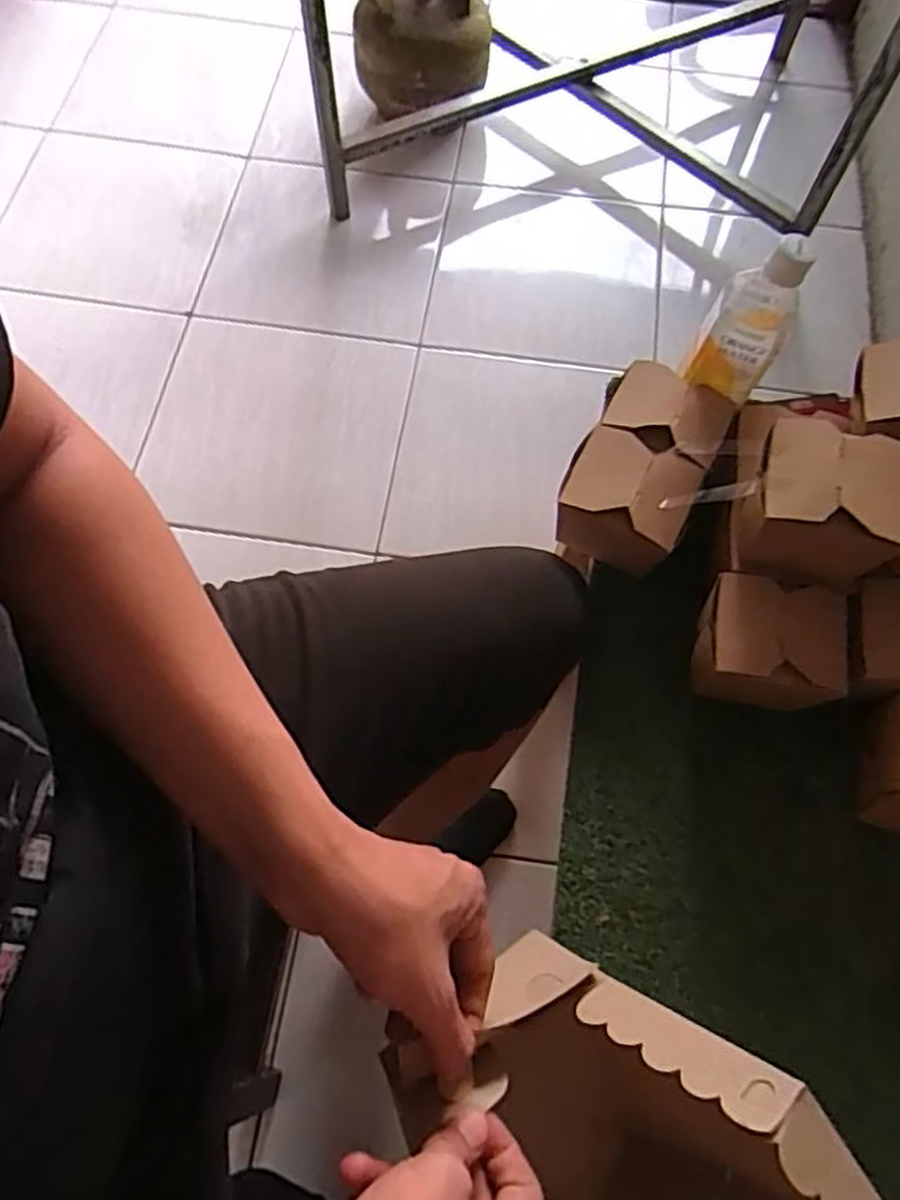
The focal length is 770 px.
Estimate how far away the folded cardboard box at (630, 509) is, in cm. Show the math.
Edge pixels: (637, 436), (589, 559)
Actual size ≈ 11.1 cm
Size in pixels = √((637 - 589)² + (559 - 436)²) = 132 px
Distance = focal length · actual size / size in pixels = 770 · 11.1 / 132 = 64.8 cm
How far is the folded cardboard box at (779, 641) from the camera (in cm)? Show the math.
Edge pixels: (693, 646), (847, 646)
Actual size ≈ 12.1 cm
Size in pixels = 847 - 693 = 154 px
Distance = focal length · actual size / size in pixels = 770 · 12.1 / 154 = 60.5 cm
